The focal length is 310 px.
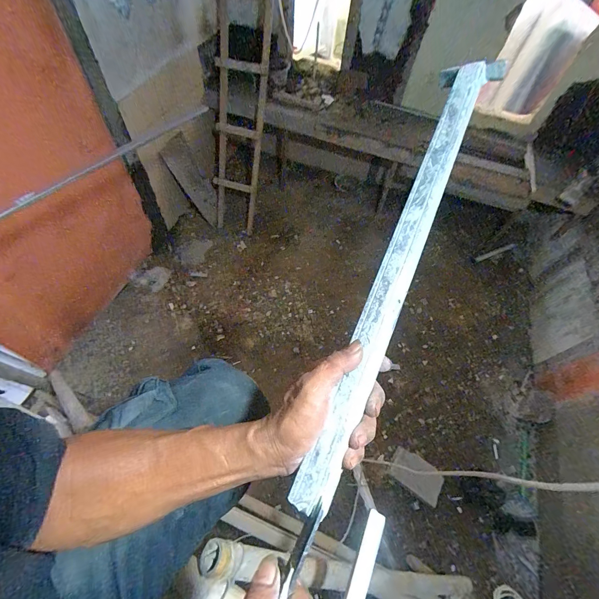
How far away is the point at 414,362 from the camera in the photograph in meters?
2.405

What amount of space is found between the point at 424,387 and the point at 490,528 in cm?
87.1

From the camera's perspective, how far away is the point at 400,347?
2.496 meters

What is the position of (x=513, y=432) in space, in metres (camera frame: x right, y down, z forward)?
(1.477, 0.916, 2.147)

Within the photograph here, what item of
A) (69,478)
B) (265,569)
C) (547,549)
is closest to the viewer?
(265,569)

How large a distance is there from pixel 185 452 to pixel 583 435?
241.7cm

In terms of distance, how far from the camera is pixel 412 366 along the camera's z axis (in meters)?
2.390

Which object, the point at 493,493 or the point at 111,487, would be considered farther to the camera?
the point at 493,493

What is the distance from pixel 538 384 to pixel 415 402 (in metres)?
0.907

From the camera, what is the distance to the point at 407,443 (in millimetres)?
2119

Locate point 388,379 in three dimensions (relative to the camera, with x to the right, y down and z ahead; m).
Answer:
(0.680, 0.608, 2.363)

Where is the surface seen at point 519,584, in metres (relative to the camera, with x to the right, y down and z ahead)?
(1.200, 1.548, 1.691)

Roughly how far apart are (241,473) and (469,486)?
7.297ft

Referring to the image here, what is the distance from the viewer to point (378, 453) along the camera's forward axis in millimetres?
2157

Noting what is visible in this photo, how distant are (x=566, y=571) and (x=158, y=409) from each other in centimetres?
237.6

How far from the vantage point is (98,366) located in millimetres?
479

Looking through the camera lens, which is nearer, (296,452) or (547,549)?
(296,452)

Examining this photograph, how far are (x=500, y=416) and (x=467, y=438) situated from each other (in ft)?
1.114

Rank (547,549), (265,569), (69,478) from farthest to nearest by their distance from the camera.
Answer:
(547,549), (69,478), (265,569)

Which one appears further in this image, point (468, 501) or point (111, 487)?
point (468, 501)

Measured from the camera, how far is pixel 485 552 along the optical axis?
1.786 meters

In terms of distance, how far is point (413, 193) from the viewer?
0.347 metres

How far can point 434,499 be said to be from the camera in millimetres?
1949
